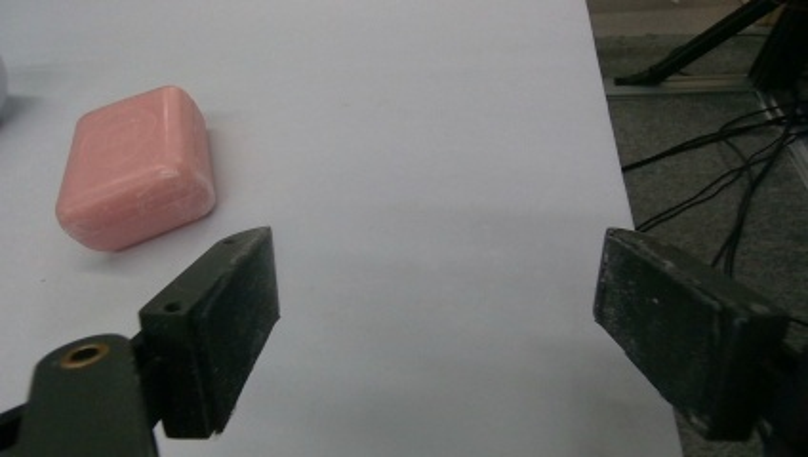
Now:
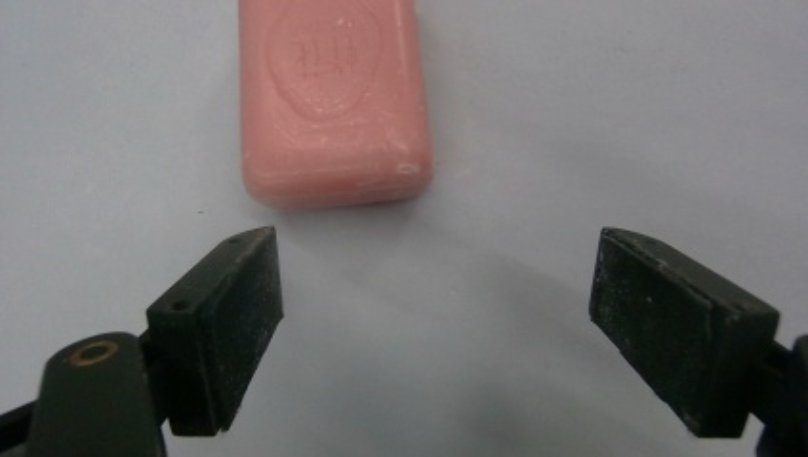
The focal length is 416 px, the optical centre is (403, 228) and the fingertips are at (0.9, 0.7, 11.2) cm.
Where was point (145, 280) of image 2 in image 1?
out of view
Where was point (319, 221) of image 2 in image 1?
[137, 256]
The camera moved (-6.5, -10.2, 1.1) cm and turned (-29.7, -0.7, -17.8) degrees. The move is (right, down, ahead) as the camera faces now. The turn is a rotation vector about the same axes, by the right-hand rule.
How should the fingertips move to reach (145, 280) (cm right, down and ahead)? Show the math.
In image 1: out of view, so can't triangulate
Depth by eye ≈ 13.4 cm
Right of the camera = (x - centre x) * depth / focal length = (145 - 403) * 13.4 / 416 = -8.3 cm
Down from the camera = (y - centre y) * depth / focal length = (280 - 228) * 13.4 / 416 = 1.7 cm
From the fingertips = (right, down, depth) - fingertips = (-8.3, 1.7, 13.4) - (0.9, 0.7, 11.2) = (-9.2, 1.0, 2.2) cm
Would closing now pinch that exact spot? no
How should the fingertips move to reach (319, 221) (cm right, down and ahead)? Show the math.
In image 1: (137, 256)
Lens distortion: small
Without the rotation = (137, 256) rotated by (29.7, 0.7, 17.8) degrees = (142, -71)
Disparity in y = -71 - 221 = -292 px
Pixels from centre = -71 - 228 = -299 px
Depth = (focal length * move down - pixels from centre * move ahead) / disparity = (416 * (-10.2) - (-299) * 1.1) / (-292) = (-4243.2 - (-328.9)) / (-292) = -3914.3 / (-292) = 13.4 cm
Right of the camera = (x - centre x) * depth / focal length = (319 - 403) * 13.4 / 416 = -2.7 cm
Down from the camera = (y - centre y) * depth / focal length = (221 - 228) * 13.4 / 416 = -0.2 cm
From the fingertips = (right, down, depth) - fingertips = (-2.7, -0.2, 13.4) - (0.9, 0.7, 11.2) = (-3.6, -0.9, 2.2) cm
Would closing now pinch that exact spot? no
